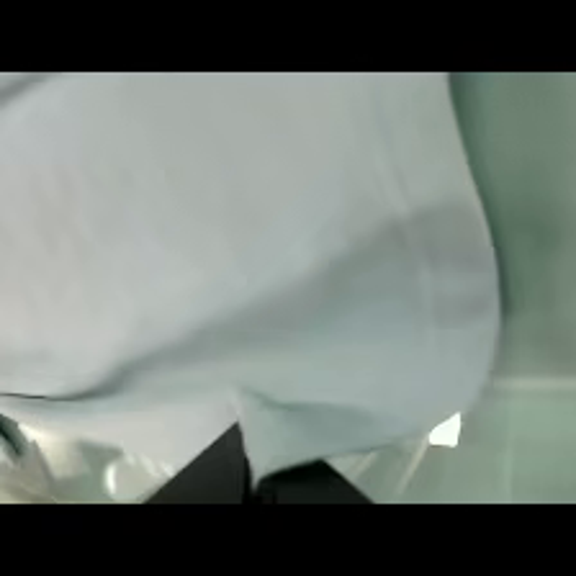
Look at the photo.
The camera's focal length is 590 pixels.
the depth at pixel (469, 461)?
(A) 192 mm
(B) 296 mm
(A)

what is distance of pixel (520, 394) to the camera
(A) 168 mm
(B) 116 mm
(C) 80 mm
(A)

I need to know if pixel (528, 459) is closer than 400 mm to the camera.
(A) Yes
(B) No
(A)

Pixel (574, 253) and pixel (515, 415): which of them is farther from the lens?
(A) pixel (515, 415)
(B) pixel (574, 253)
(A)

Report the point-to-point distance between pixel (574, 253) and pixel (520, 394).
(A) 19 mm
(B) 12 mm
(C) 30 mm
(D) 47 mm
(D)

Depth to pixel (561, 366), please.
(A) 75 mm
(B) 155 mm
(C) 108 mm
(B)

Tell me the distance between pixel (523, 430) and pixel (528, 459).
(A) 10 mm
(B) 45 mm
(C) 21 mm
(A)

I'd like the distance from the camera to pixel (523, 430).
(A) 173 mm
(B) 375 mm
(A)

